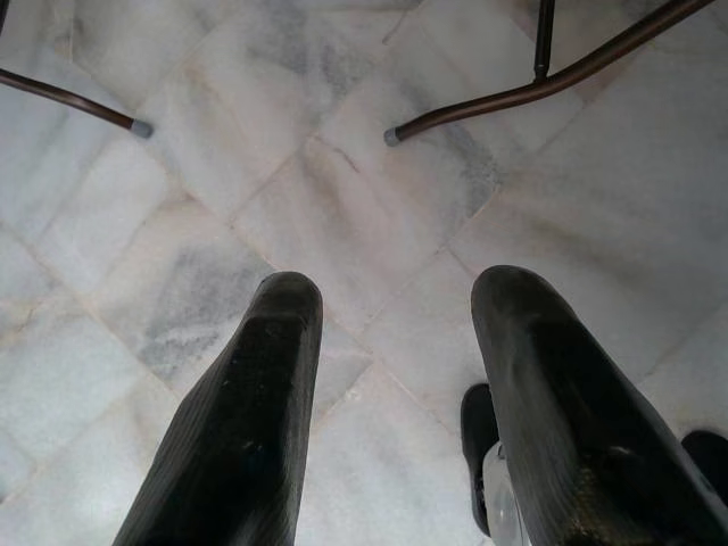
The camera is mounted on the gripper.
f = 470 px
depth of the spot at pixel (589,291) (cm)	63.4
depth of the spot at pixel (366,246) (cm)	68.3
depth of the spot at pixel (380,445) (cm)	63.8
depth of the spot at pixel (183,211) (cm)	72.9
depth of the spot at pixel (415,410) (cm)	63.9
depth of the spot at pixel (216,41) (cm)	77.4
